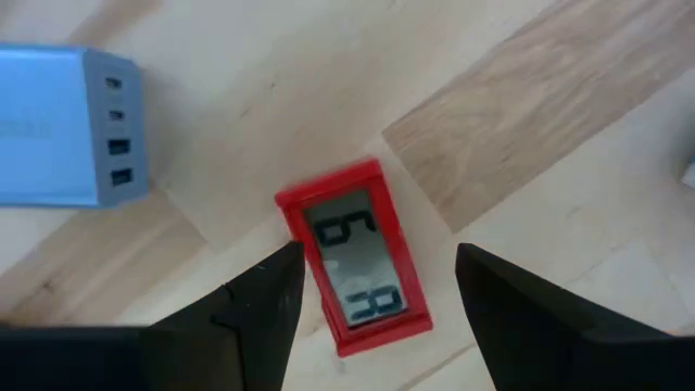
Would a person facing the camera need to reach to their right to get the blue charger at (60, 128)?
[A] yes
[B] no
[A] yes
Which would survive longer if the image were gradually cropped from the right: the red timer at (358, 264) or the blue charger at (60, 128)?
[A] the blue charger
[B] the red timer
[A] the blue charger
